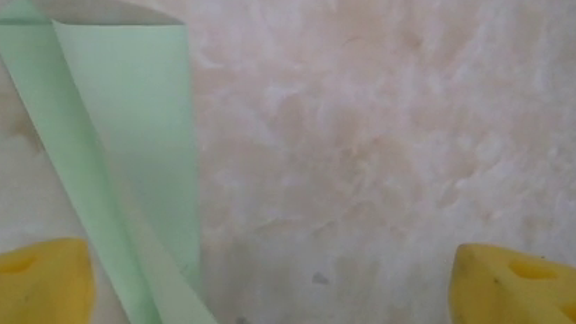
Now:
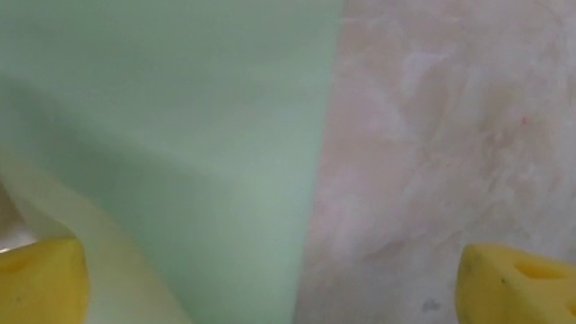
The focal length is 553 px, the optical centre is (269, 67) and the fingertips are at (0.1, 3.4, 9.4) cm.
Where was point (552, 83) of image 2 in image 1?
[395, 113]
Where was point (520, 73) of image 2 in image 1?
[363, 105]
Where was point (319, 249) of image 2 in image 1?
[217, 217]
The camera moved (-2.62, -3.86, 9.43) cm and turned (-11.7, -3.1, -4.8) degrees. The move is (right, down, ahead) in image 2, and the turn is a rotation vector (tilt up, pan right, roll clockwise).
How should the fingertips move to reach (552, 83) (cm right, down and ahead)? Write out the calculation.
Same point in image 1: (395, 113)
Lens distortion: small
Without the rotation = (395, 113) rotated by (11.7, 3.1, 4.8) degrees = (428, 11)
Parallax in x = 428 - 552 = -124 px
Pixels from centre = 428 - 269 = 159 px
Depth = (focal length * move right - pixels from centre * move ahead) / parallax = (553 * (-2.62) - 159 * 9.43) / (-124) = (-1448.86 - 1499.37) / (-124) = -2948.23 / (-124) = 23.8 cm
Right of the camera = (x - centre x) * depth / focal length = (552 - 269) * 23.8 / 553 = 12.2 cm
Down from the camera = (y - centre y) * depth / focal length = (83 - 67) * 23.8 / 553 = 0.7 cm
From the fingertips = (right, down, depth) - fingertips = (12.2, 0.7, 23.8) - (0.1, 3.4, 9.4) = (12.1, -2.7, 14.4) cm
Between the fingers? no
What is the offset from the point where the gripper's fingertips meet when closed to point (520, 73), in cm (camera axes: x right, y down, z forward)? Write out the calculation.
Same point in image 1: (363, 105)
Lens distortion: small
Without the rotation = (363, 105) rotated by (11.7, 3.1, 4.8) degrees = (396, 1)
Parallax in x = 396 - 520 = -124 px
Pixels from centre = 396 - 269 = 127 px
Depth = (focal length * move right - pixels from centre * move ahead) / parallax = (553 * (-2.62) - 127 * 9.43) / (-124) = (-1448.86 - 1197.61) / (-124) = -2646.47 / (-124) = 21.3 cm
Right of the camera = (x - centre x) * depth / focal length = (520 - 269) * 21.3 / 553 = 9.7 cm
Down from the camera = (y - centre y) * depth / focal length = (73 - 67) * 21.3 / 553 = 0.2 cm
From the fingertips = (right, down, depth) - fingertips = (9.7, 0.2, 21.3) - (0.1, 3.4, 9.4) = (9.6, -3.2, 11.9) cm
Between the fingers? no
